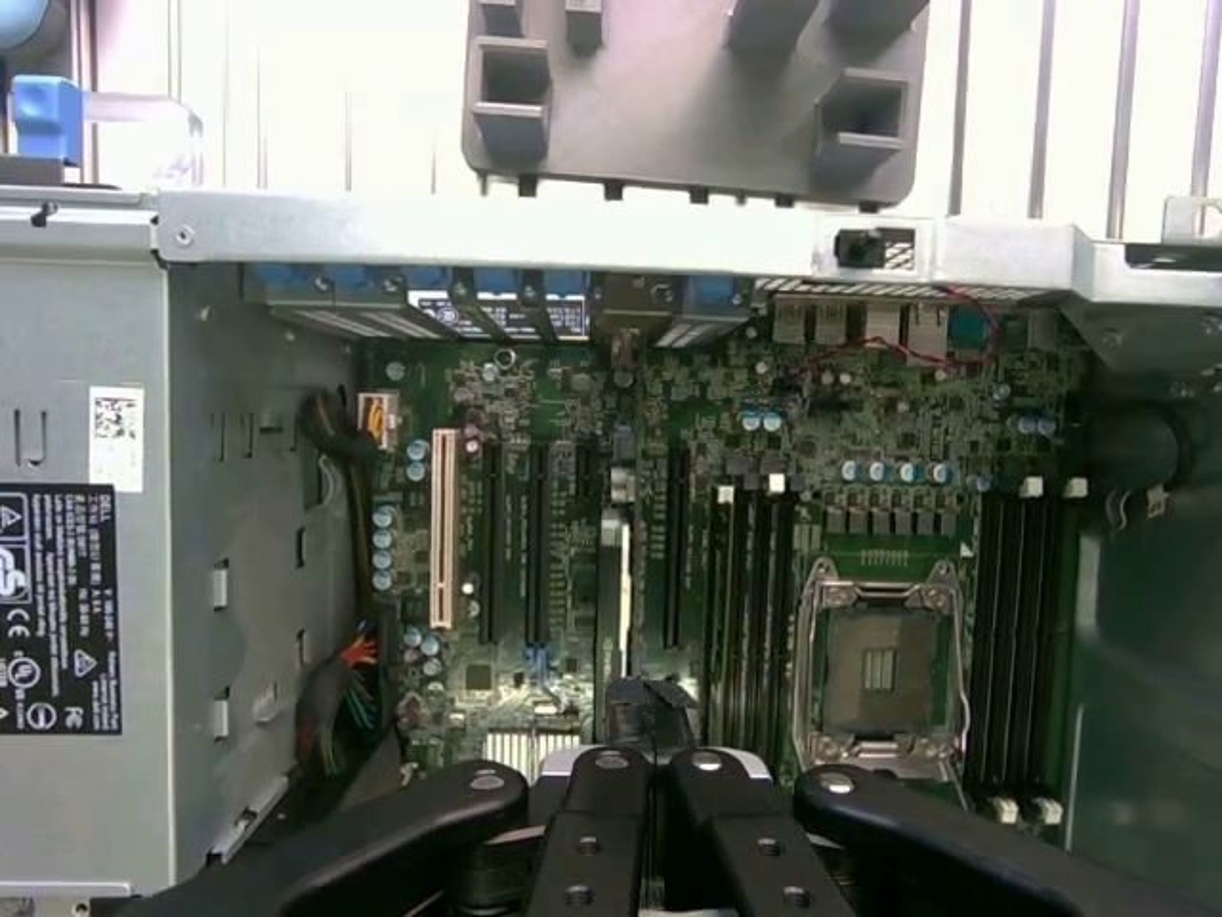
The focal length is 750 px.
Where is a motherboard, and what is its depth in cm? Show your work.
Position in the image: (766, 516)
Endpoints: (373, 535), (1063, 551)
Size in pixels = sqrt((1063 - 373)^2 + (551 - 535)^2) = 690 px
Real size ≈ 30.9 cm
Depth = focal length * real size / size in pixels = 750 * 30.9 / 690 = 33.6 cm
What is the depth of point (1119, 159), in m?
0.353
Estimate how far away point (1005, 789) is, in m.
0.342
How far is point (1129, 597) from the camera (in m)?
0.315
